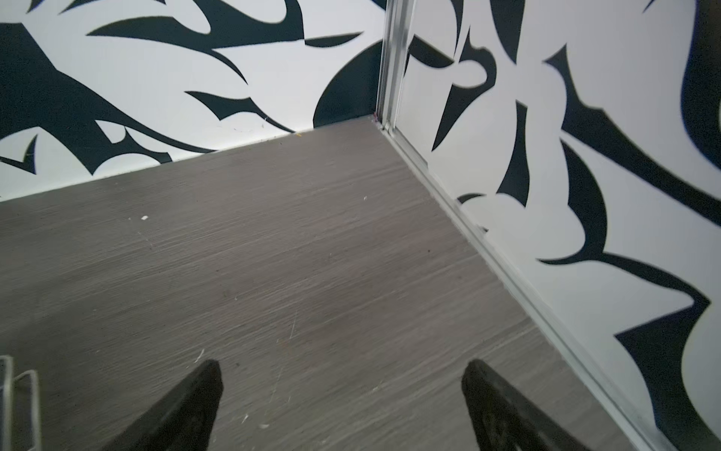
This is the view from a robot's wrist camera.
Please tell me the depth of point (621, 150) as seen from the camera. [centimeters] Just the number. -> 22.0
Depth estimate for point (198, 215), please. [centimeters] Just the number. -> 35.4
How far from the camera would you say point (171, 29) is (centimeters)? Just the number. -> 34.4
